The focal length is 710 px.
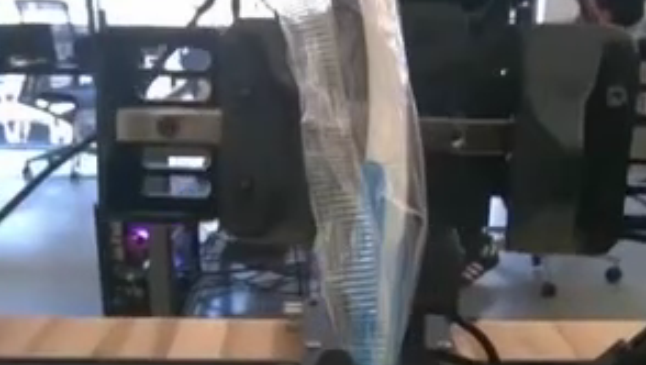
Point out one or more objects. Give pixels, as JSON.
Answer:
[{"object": "clear wrapper", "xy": [341, 128]}]

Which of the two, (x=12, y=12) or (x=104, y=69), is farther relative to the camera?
(x=12, y=12)

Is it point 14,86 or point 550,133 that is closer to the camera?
point 550,133

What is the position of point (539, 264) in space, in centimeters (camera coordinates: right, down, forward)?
(93.6, 36.1, 307.8)

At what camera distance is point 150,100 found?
20.3cm

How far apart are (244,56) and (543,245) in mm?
92

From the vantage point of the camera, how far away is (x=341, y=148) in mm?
106

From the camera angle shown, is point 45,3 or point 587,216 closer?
point 587,216

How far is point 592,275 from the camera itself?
2967 mm

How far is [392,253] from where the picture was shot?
9.7 cm

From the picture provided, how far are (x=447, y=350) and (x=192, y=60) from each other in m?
0.373

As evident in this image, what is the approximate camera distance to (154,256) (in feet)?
5.997

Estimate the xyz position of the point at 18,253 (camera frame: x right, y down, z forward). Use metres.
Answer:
(-1.347, 0.318, 3.105)

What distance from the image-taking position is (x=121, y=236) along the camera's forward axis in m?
2.266

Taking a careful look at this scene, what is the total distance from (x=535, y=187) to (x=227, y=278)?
2.466 meters

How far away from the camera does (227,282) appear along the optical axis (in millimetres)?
2569

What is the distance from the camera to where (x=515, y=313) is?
2618mm
